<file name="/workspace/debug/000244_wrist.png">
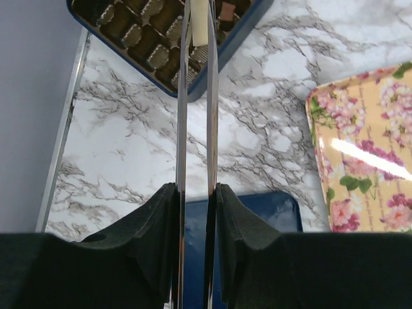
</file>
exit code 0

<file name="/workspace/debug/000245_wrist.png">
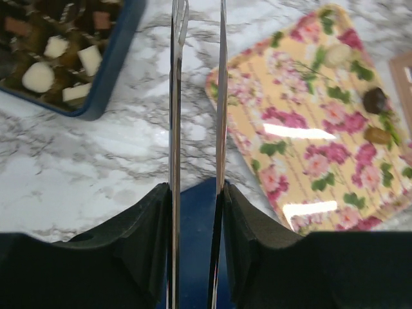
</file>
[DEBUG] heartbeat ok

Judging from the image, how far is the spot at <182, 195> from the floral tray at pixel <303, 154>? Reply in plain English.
Straight line: 0.172 m.

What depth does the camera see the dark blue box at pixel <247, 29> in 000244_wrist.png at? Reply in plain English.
I'd estimate 0.295 m.

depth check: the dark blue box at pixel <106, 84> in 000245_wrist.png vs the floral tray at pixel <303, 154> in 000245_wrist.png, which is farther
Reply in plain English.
The floral tray.

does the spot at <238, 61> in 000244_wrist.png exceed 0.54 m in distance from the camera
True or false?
False.

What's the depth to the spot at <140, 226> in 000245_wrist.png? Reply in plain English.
I'd estimate 0.083 m.

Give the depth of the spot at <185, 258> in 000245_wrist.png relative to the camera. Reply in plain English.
Depth: 0.340 m.

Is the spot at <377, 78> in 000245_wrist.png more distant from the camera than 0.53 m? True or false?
False.

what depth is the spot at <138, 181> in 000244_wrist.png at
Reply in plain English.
Somewhere near 0.358 m.

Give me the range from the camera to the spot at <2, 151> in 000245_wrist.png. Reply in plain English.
Around 0.314 m.

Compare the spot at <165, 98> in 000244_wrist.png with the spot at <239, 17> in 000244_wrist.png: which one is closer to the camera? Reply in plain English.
That would be the spot at <239, 17> in 000244_wrist.png.

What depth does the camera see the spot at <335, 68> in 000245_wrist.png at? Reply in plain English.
I'd say 0.344 m.

